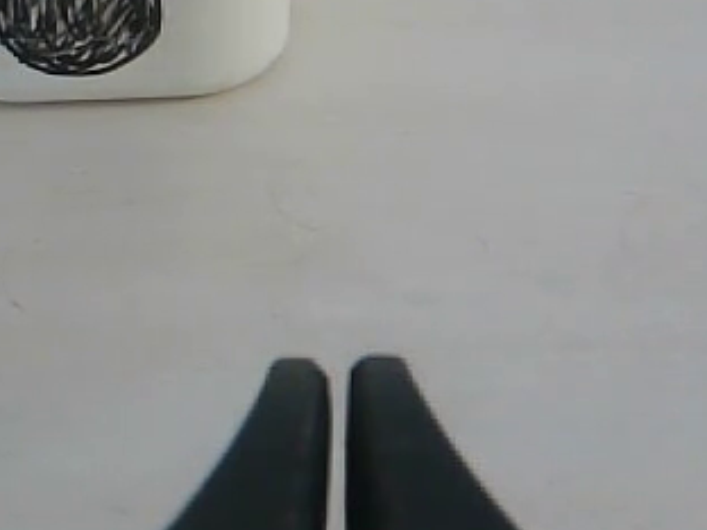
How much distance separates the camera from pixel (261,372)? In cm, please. 36.5 cm.
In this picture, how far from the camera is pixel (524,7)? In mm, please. 542 mm.
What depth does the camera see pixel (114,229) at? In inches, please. 16.5 in.
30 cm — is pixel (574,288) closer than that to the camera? No.
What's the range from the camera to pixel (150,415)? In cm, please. 35.2 cm.
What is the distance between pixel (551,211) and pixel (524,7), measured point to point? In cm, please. 15.9 cm.
